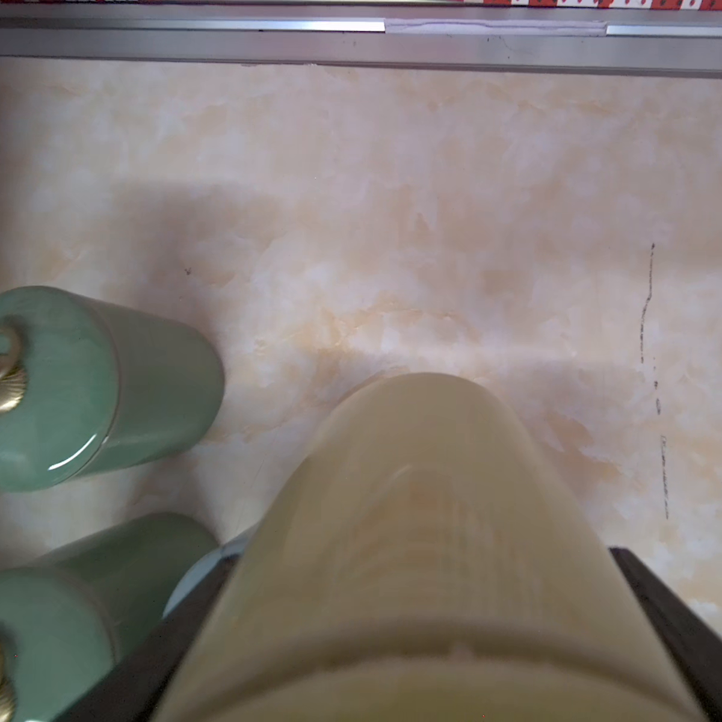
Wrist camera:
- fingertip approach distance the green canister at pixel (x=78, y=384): 76 mm
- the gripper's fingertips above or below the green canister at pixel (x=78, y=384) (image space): below
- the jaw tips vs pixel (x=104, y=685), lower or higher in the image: higher
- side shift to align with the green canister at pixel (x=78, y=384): left 138 mm
